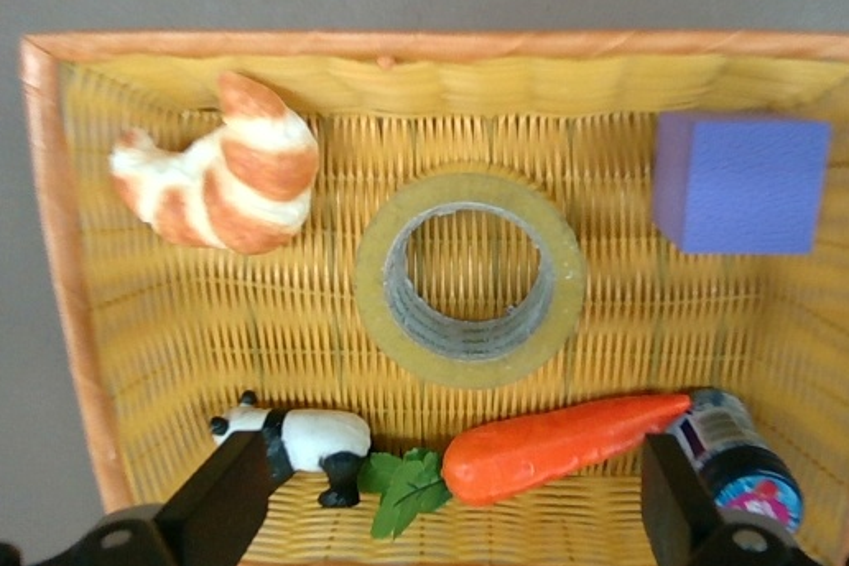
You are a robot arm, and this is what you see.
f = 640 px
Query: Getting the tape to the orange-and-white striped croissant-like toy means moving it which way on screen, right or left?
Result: left
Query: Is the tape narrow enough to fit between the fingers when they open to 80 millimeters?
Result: no
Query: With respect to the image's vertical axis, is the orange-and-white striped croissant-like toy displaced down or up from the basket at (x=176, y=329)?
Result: up
